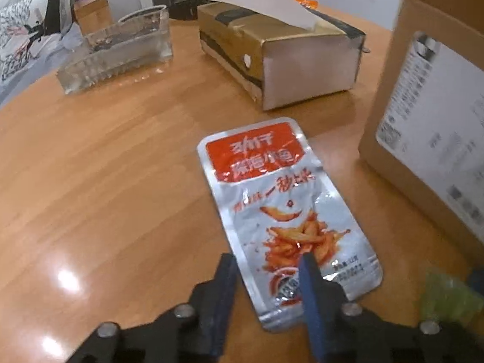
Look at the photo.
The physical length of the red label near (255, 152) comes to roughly 2.3 inches.
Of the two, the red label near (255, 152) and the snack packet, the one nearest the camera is the snack packet.
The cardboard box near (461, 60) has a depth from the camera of 2.9 inches.
